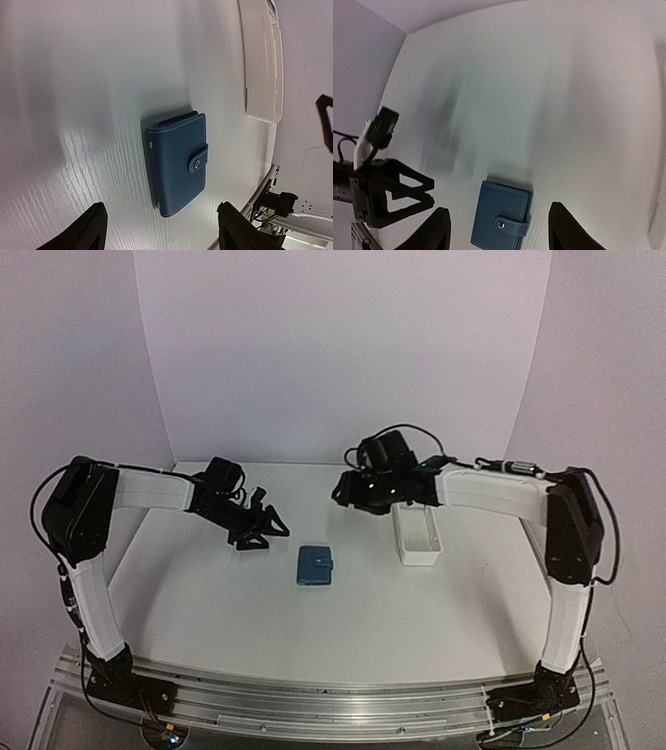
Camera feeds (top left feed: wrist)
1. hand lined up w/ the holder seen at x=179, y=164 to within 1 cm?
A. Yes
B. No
B
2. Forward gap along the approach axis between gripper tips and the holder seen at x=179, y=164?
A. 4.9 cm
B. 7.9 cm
B
